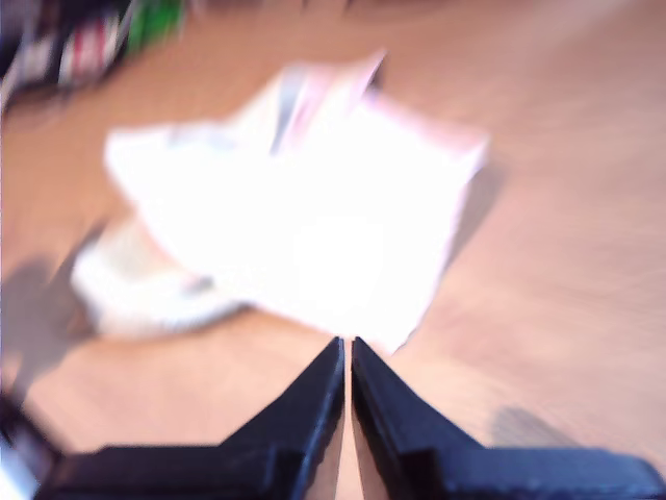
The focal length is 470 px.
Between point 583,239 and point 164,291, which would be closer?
point 583,239

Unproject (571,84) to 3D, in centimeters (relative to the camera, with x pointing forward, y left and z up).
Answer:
(26.0, -12.7, 9.2)

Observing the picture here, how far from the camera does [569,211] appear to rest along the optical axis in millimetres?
217

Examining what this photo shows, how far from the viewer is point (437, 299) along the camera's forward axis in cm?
22.0

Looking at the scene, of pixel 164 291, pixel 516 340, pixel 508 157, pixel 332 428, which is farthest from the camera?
pixel 164 291

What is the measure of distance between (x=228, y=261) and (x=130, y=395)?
0.093 meters

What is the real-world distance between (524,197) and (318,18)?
0.301m

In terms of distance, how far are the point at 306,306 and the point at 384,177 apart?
0.092 meters

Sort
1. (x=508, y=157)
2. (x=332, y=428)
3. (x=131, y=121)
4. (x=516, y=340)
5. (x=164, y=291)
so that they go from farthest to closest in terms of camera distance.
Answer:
(x=131, y=121)
(x=164, y=291)
(x=508, y=157)
(x=516, y=340)
(x=332, y=428)

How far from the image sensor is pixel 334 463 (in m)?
0.107

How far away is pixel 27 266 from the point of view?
0.401 meters

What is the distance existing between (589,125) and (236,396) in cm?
22.4

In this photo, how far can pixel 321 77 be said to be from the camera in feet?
1.236

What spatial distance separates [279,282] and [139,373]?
0.315ft

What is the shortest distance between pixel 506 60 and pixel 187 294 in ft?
0.804

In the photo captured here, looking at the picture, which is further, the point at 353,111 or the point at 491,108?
the point at 353,111

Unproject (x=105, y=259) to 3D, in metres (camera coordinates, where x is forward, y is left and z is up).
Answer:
(0.352, 0.174, -0.005)

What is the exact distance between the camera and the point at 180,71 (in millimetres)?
504

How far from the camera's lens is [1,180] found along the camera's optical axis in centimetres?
54.6

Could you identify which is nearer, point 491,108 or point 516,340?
point 516,340

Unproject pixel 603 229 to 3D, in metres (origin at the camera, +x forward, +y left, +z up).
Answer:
(0.205, -0.114, 0.010)

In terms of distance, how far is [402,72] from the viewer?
0.334m

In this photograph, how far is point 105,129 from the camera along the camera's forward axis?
50.0cm
